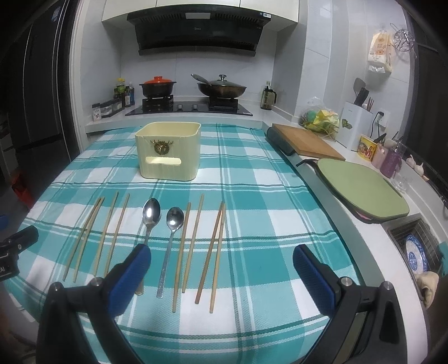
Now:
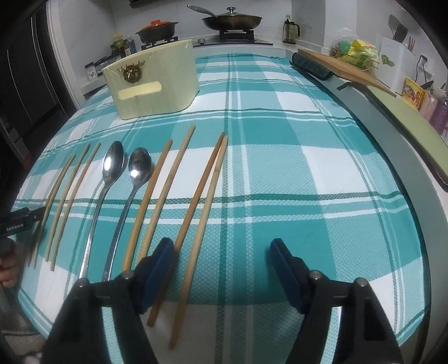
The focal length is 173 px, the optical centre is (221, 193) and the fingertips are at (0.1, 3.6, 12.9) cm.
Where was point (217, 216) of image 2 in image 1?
[225, 247]
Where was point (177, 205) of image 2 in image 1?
[202, 242]
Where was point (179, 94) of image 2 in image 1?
[191, 169]
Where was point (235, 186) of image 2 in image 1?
[232, 232]
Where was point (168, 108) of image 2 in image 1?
[182, 177]
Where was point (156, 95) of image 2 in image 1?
[175, 167]
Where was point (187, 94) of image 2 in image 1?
[195, 168]
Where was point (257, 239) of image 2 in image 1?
[246, 258]
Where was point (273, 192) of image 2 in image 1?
[252, 236]
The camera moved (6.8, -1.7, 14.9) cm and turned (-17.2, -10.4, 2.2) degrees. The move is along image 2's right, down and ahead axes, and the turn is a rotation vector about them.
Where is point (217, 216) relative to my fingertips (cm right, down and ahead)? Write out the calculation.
Match in image 1: (225, 247)
Lens distortion: small
With the camera's turn undone = (225, 247) rotated by (17.2, 10.4, -2.2) degrees = (257, 193)
Disparity in x = 257 - 217 = 40 px
Pixels from centre = 257 - 221 = 36 px
Depth = (focal length * move right - pixels from centre * move ahead) / disparity = (173 * 6.8 - 36 * 14.9) / 40 = (1176.4 - 536.4) / 40 = 640 / 40 = 16.0 cm
Right of the camera = (x - centre x) * depth / focal length = (217 - 221) * 16.0 / 173 = -0.4 cm
Down from the camera = (y - centre y) * depth / focal length = (216 - 193) * 16.0 / 173 = 2.1 cm
Offset = (right, down, depth) - fingertips = (-0.4, 2.1, 16.0) - (0.1, 3.6, 12.9) = (-0.5, -1.5, 3.1) cm
Between the fingers? no
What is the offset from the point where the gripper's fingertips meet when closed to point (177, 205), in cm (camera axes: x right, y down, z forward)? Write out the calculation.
Match in image 1: (202, 242)
Lens distortion: small
With the camera's turn undone = (202, 242) rotated by (17.2, 10.4, -2.2) degrees = (235, 189)
Disparity in x = 235 - 177 = 58 px
Pixels from centre = 235 - 221 = 14 px
Depth = (focal length * move right - pixels from centre * move ahead) / disparity = (173 * 6.8 - 14 * 14.9) / 58 = (1176.4 - 208.6) / 58 = 967.8 / 58 = 16.7 cm
Right of the camera = (x - centre x) * depth / focal length = (177 - 221) * 16.7 / 173 = -4.2 cm
Down from the camera = (y - centre y) * depth / focal length = (205 - 193) * 16.7 / 173 = 1.2 cm
Offset = (right, down, depth) - fingertips = (-4.2, 1.2, 16.7) - (0.1, 3.6, 12.9) = (-4.3, -2.4, 3.8) cm
Between the fingers? no
